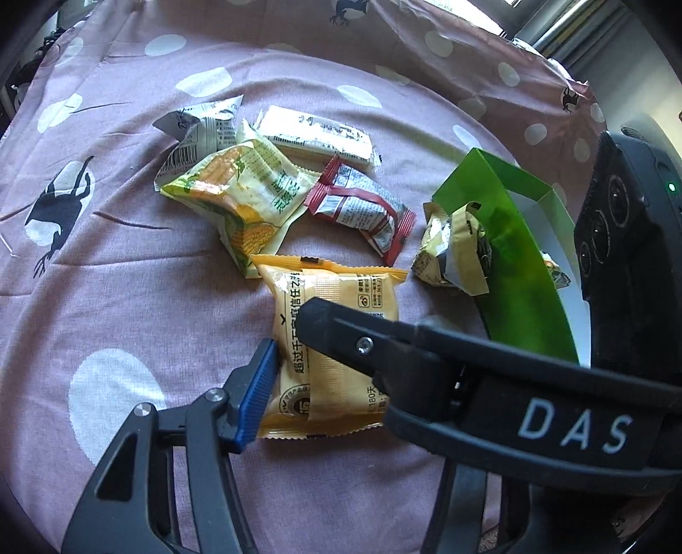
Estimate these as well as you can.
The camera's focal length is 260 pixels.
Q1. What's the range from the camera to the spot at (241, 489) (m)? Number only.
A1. 0.089

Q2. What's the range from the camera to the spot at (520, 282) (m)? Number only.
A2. 0.159

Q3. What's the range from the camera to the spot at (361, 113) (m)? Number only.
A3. 0.254

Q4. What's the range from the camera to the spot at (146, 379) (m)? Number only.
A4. 0.098

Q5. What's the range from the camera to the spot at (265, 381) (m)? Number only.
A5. 0.089

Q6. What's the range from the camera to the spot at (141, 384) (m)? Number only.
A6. 0.095

